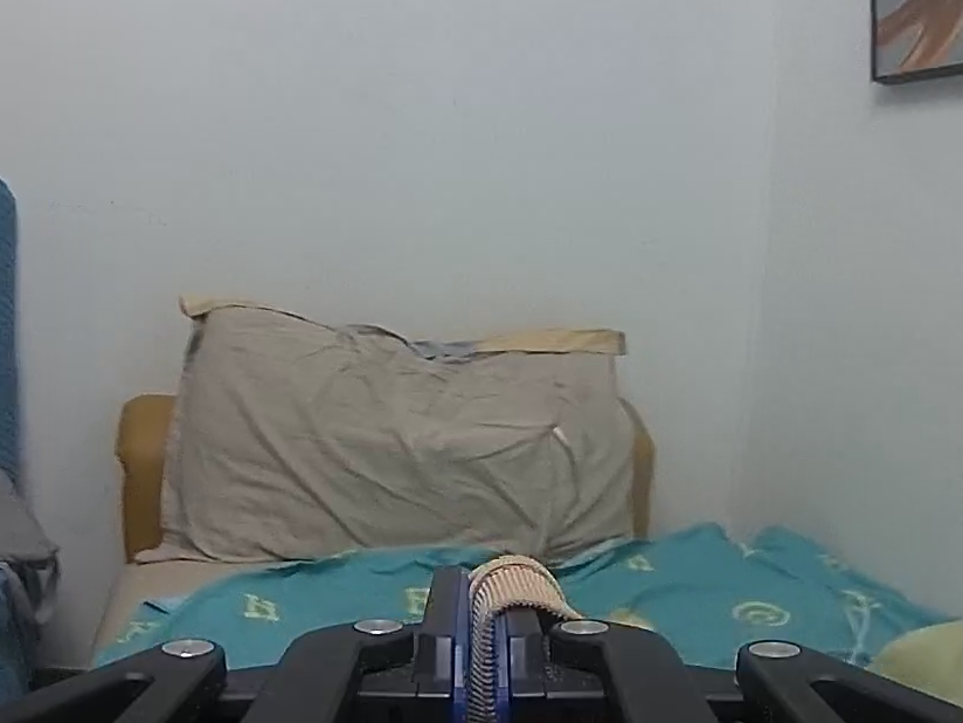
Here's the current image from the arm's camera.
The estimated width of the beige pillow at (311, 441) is 30.6 cm.
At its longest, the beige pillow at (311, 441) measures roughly 67.9 cm.
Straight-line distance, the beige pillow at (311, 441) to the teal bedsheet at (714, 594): 58.4 cm.
